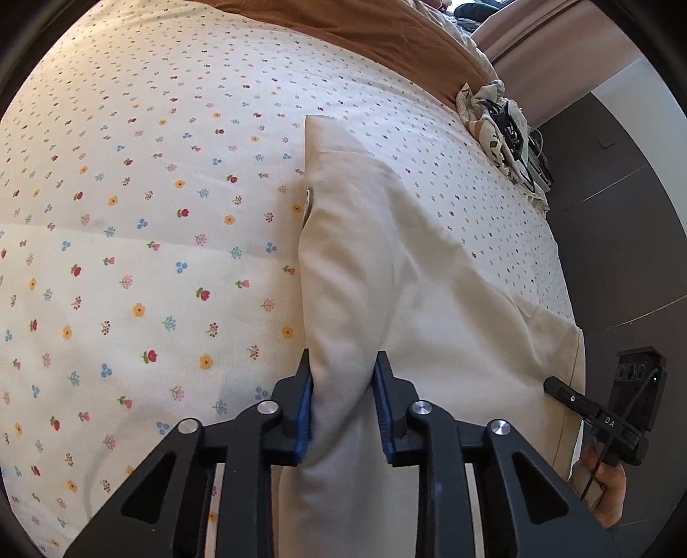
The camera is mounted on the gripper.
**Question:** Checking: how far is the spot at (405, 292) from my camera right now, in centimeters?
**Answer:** 16.9cm

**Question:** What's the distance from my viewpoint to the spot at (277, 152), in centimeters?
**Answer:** 17.6cm

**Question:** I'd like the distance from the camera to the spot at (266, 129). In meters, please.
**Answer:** 0.179m

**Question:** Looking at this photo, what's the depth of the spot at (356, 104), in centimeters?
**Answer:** 25.2cm

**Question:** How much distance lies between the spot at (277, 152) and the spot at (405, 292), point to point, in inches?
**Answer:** 5.5in

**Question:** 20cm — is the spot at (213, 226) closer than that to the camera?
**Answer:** yep

